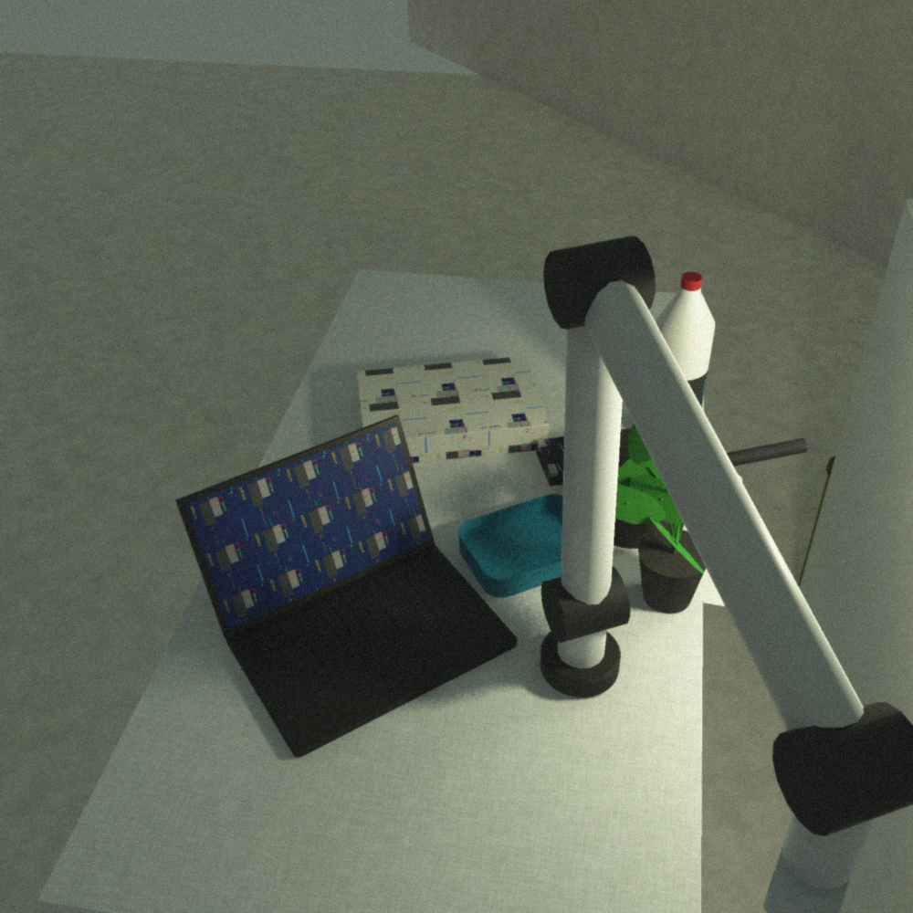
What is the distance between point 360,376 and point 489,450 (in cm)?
27.4

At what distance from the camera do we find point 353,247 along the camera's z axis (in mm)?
4245

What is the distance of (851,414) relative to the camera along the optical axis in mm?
2194

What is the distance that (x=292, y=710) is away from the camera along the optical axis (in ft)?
4.355

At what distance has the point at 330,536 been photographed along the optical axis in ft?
4.834

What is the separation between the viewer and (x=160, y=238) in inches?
170.73

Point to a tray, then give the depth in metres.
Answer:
(515,546), 1.560 metres

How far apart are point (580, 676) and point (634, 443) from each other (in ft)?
0.994

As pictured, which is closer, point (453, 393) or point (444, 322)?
point (453, 393)

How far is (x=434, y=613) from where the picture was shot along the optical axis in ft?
4.748

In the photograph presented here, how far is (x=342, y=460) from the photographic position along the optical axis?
1465 millimetres

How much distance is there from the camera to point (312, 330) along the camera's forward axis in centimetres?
377.3

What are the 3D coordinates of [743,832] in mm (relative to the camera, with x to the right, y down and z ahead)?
(609, 797, 2228)

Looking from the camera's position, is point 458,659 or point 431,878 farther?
point 458,659

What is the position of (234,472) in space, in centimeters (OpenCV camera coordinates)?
(-67.1, 4.8, 317.3)

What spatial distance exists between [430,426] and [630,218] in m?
2.953

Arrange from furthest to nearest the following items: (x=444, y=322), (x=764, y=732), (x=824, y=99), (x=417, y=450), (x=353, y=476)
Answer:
(x=824, y=99) > (x=764, y=732) > (x=444, y=322) > (x=417, y=450) > (x=353, y=476)

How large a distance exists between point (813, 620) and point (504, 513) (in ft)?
2.509
